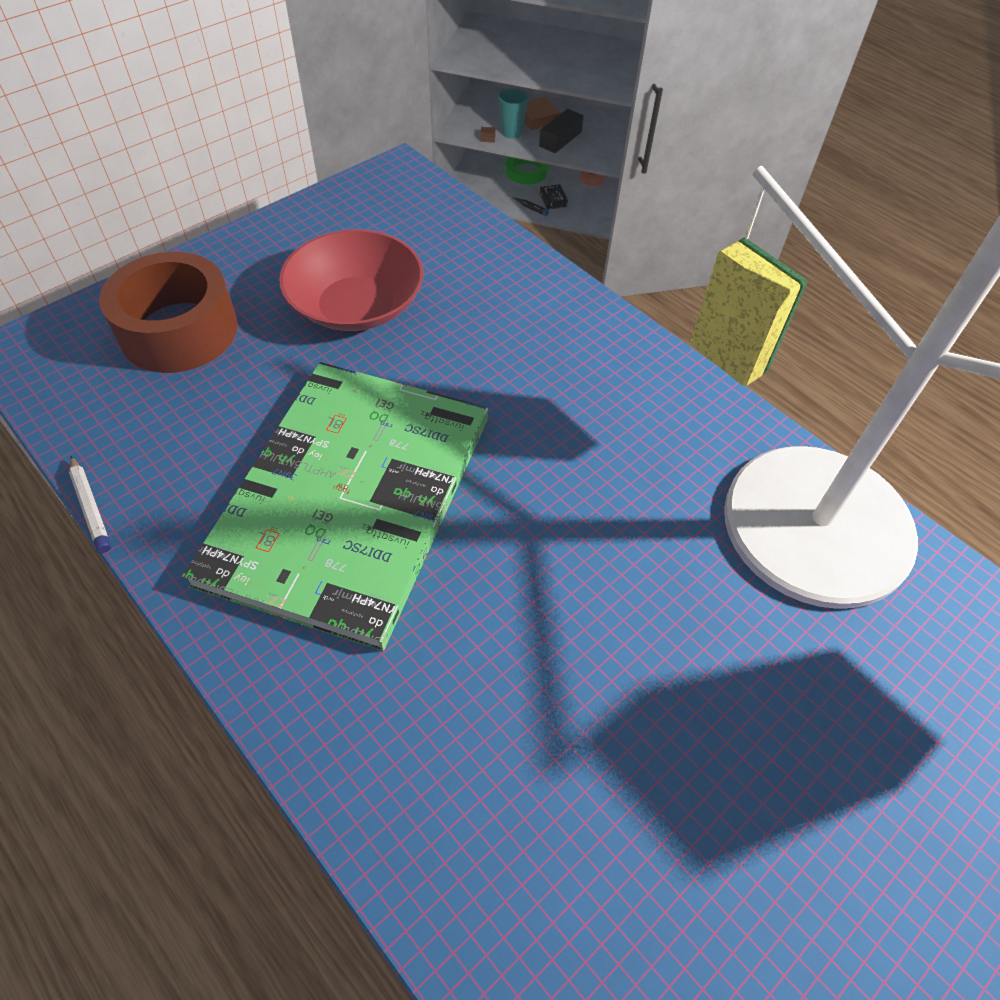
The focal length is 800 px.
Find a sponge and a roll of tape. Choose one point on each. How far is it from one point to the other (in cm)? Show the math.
Sponge: at (746, 310), depth ~ 53.9 cm
Roll of tape: at (163, 290), depth ~ 74.1 cm
Offset in the image plane ~ 48.2 cm
Depth offset = 74.1 - 53.9 = 20.2 cm
Distance = sqrt(offset in the image plane**2 + depth offset**2) = sqrt(48.2**2 + 20.2**2) = 52.3 cm
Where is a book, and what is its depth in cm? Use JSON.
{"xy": [342, 505], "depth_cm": 61.2}
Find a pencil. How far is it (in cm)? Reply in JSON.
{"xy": [89, 507], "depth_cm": 61.3}
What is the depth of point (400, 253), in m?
0.766
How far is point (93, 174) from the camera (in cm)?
94.8
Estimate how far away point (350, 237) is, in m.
0.772
